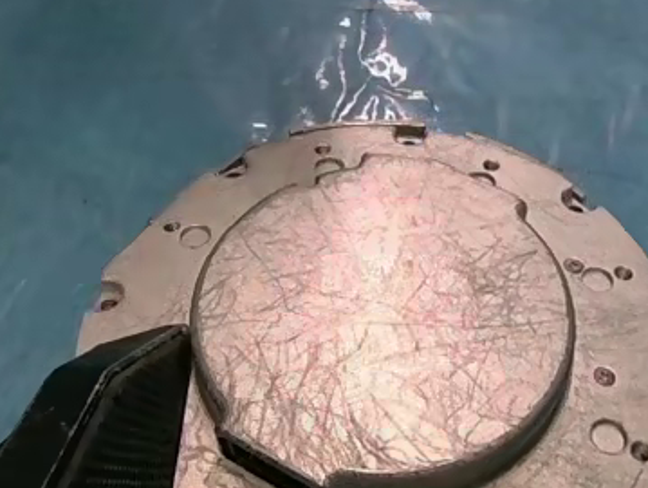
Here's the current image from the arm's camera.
From where this photo was taken, how far away is the lid at (x=387, y=375) in centimeters? Roughly is fine. 10
Using depth, how far is the spot at pixel (x=495, y=293) from the lid at (x=387, y=375) in centimeters? Roughly is fine. 2
Quick check: how far is the spot at pixel (x=464, y=214) from the spot at pixel (x=336, y=371) in centimeters? Roughly is fine. 4
What's the depth to the spot at pixel (x=464, y=214) in centimeters? Roughly is fine. 12
Depth of the spot at pixel (x=298, y=51) from the viewer in centimeters? Roughly is fine. 23
Verify: the spot at pixel (x=614, y=485) has smaller depth from the camera than the spot at pixel (x=329, y=33). (yes/no) Yes.
Estimate depth: the spot at pixel (x=33, y=364). Measure in centimeters. Roughly is fine. 15
Quick check: how far is the spot at pixel (x=298, y=51) from the spot at pixel (x=33, y=364) in centimeters? Roughly is fine. 13
